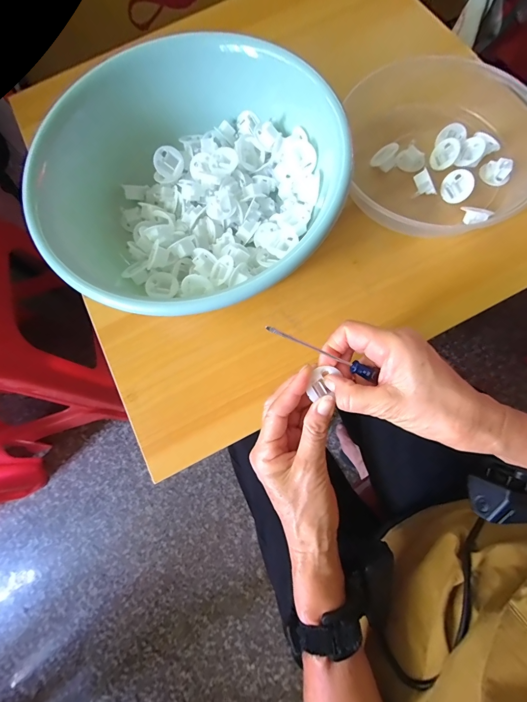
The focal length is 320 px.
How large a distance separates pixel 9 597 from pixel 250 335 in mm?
954

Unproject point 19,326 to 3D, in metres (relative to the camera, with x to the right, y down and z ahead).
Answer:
(-0.409, -0.042, 0.528)

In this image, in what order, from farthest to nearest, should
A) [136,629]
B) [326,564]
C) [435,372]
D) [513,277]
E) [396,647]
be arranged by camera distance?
1. [136,629]
2. [513,277]
3. [396,647]
4. [326,564]
5. [435,372]

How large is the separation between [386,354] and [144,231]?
0.27 m

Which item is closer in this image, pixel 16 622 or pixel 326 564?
pixel 326 564

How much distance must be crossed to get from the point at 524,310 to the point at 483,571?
0.84 meters

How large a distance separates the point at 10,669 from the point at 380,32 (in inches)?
57.87

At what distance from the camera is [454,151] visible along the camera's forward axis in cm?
36.0

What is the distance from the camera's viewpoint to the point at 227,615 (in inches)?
28.59

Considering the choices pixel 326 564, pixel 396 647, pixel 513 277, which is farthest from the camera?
pixel 513 277

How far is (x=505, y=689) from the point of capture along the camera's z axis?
19.0cm

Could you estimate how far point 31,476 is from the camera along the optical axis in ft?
2.61

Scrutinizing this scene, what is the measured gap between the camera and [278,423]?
0.831 ft

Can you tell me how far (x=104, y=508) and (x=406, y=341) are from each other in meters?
0.88

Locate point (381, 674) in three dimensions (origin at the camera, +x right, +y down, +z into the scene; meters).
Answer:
(0.105, 0.289, 0.281)

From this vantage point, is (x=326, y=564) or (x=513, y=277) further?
(x=513, y=277)

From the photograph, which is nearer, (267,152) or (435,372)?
(435,372)

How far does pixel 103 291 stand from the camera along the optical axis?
0.864ft

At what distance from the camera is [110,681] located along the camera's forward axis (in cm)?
70.1

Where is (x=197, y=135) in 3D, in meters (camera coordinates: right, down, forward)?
(-0.082, -0.267, 0.388)

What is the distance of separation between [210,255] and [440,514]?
0.38 metres

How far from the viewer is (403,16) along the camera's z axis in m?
0.47

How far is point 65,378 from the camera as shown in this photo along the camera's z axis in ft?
1.94
